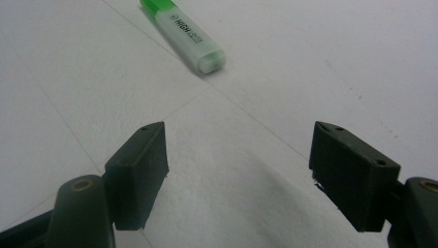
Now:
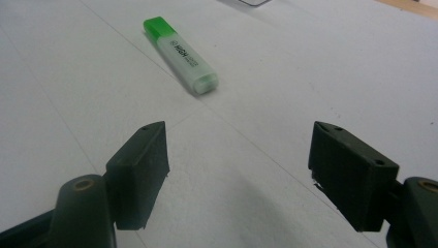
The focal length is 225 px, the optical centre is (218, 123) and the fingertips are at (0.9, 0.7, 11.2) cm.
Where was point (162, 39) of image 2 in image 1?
[161, 13]
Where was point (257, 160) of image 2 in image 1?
[272, 146]
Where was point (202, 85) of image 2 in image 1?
[208, 63]
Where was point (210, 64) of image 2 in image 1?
[215, 41]
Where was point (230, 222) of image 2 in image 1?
[245, 216]
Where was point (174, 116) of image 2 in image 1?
[177, 98]
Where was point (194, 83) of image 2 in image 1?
[199, 61]
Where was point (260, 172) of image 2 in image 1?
[276, 159]
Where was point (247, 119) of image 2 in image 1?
[259, 101]
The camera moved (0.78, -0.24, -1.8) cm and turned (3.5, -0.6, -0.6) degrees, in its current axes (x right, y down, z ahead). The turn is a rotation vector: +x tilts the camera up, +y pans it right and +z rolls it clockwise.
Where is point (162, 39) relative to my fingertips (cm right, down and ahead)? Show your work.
Match in image 1: (161, 13)
Lens distortion: small
Without the rotation = (161, 13) rotated by (-3.5, 0.6, 0.6) degrees = (166, 29)
Shift in y = 29 − 39 = -10 px
Pixels from centre = 29 − 123 = -94 px
Depth = (focal length × move down − pixels from centre × move ahead) ÷ shift = (225 × (-0.24) − (-94) × (-1.8)) ÷ (-10) = (-54 − 169.2) ÷ (-10) = -223.2 ÷ (-10) = 22.3 cm
Right of the camera = (x − centre x) × depth ÷ focal length = (162 − 218) × 22.3 ÷ 225 = -5.6 cm
Down from the camera = (y − centre y) × depth ÷ focal length = (39 − 123) × 22.3 ÷ 225 = -8.3 cm
From the fingertips = (right, down, depth) − fingertips = (-5.6, -8.3, 22.3) − (0.9, 0.7, 11.2) = (-6.5, -9.0, 11.1) cm
Between the fingers? no
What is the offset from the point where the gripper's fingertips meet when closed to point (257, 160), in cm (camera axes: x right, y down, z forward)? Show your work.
Match in image 1: (272, 146)
Lens distortion: small
Without the rotation = (272, 146) rotated by (-3.5, 0.6, 0.6) degrees = (275, 161)
Shift in x = 275 − 257 = 18 px
Pixels from centre = 275 − 218 = 57 px
Depth = (focal length × move right − pixels from centre × move ahead) ÷ shift = (225 × 0.78 − 57 × (-1.8)) ÷ 18 = (175.5 − (-102.6)) ÷ 18 = 278.1 ÷ 18 = 15.5 cm
Right of the camera = (x − centre x) × depth ÷ focal length = (257 − 218) × 15.5 ÷ 225 = 2.7 cm
Down from the camera = (y − centre y) × depth ÷ focal length = (160 − 123) × 15.5 ÷ 225 = 2.5 cm
From the fingertips = (right, down, depth) − fingertips = (2.7, 2.5, 15.5) − (0.9, 0.7, 11.2) = (1.8, 1.8, 4.3) cm
Between the fingers? no
